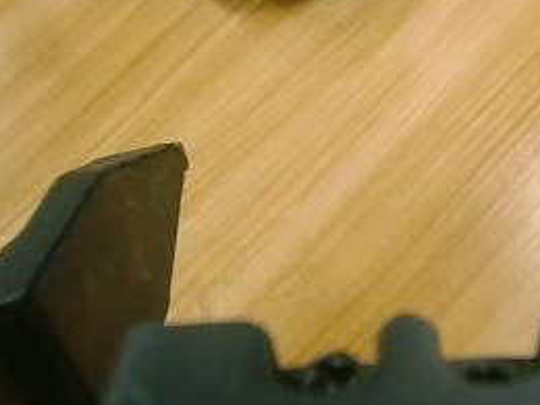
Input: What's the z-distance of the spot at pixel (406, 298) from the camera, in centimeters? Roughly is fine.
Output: 24 centimeters
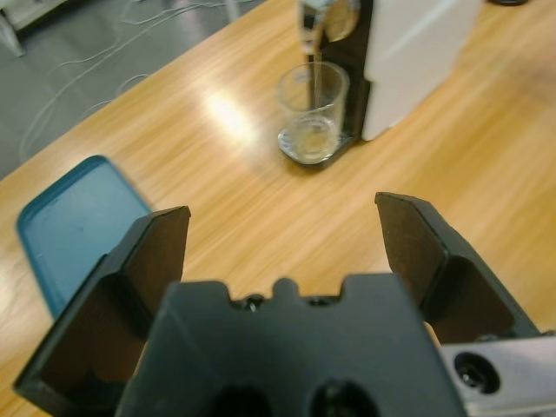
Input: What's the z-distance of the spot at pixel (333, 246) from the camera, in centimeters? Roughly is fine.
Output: 31 centimeters
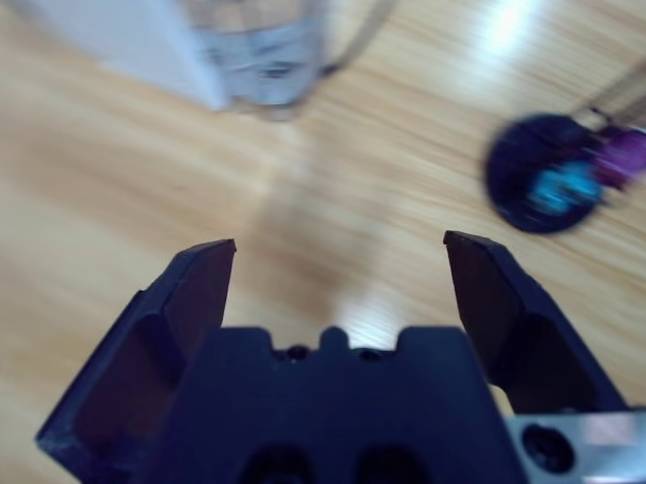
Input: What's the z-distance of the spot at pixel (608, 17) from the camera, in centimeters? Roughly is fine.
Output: 28 centimeters
